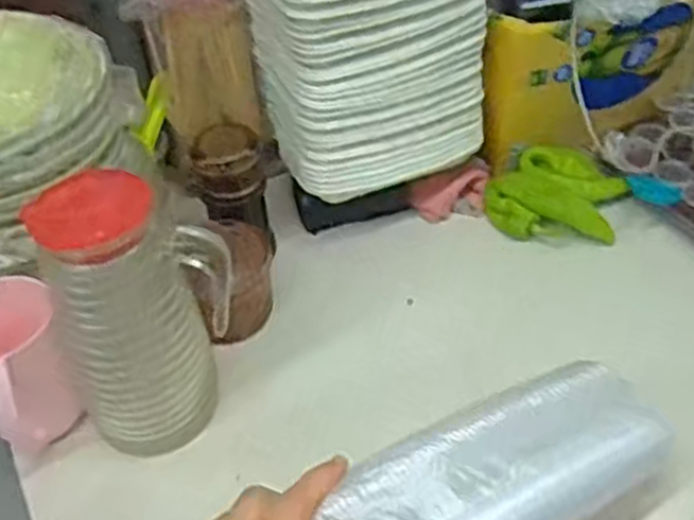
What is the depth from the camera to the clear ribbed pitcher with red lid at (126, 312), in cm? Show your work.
Edges: (99, 167), (185, 444)
True span across the line of sight ≈ 21.2 cm
Span in the image = √((185 - 99)² + (444 - 167)²) = 290 px
Focal length ≈ 800 px
Depth = focal length · true span / span in the image = 800 · 21.2 / 290 = 58.5 cm
